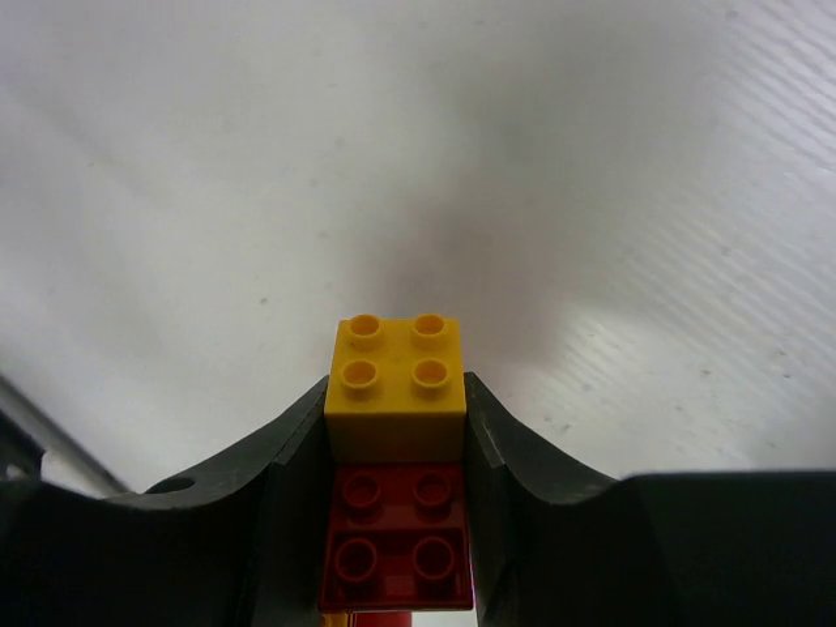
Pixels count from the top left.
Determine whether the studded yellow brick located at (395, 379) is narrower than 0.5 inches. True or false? false
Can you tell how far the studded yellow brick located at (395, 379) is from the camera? ~5.0 inches
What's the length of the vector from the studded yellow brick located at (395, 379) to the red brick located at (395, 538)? ~1.4 inches
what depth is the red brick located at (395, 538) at ~4.6 inches
